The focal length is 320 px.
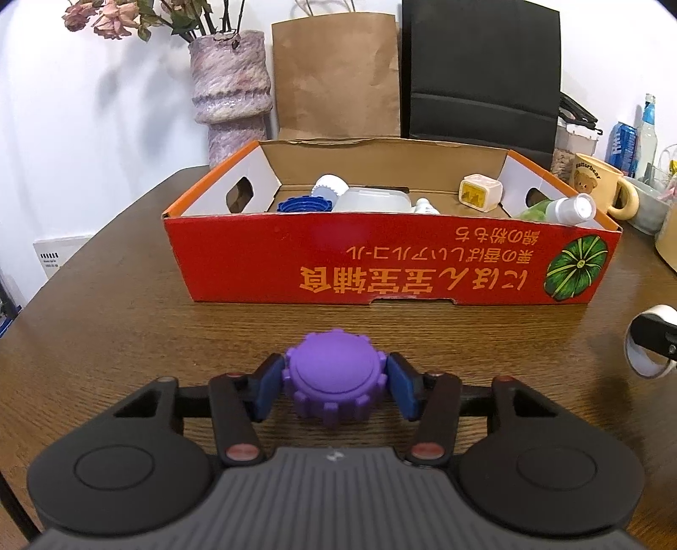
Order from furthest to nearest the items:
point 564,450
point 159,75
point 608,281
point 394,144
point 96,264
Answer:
point 159,75
point 394,144
point 96,264
point 608,281
point 564,450

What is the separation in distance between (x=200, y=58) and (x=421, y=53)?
1.083 ft

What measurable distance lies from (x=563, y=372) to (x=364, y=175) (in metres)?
0.317

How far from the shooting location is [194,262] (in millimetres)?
199

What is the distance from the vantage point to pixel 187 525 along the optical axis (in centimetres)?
3.6

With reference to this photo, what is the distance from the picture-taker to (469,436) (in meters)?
0.134

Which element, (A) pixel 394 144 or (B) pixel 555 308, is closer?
(B) pixel 555 308

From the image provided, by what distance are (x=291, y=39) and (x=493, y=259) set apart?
479 millimetres

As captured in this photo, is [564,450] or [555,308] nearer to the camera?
[564,450]

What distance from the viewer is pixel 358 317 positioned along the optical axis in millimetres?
208

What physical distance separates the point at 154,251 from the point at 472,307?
0.999ft

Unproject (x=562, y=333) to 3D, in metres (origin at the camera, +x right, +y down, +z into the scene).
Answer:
(0.165, 0.037, 0.184)

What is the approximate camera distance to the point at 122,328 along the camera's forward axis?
201 mm

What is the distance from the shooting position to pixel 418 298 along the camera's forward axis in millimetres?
210

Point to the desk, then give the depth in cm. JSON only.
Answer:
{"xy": [127, 296], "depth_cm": 23.2}

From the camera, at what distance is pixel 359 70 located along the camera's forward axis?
1.357 ft

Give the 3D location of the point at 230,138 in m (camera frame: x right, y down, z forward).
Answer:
(-0.170, -0.231, 0.452)

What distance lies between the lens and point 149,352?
0.184 m

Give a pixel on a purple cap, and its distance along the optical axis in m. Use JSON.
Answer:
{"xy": [334, 376], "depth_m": 0.138}
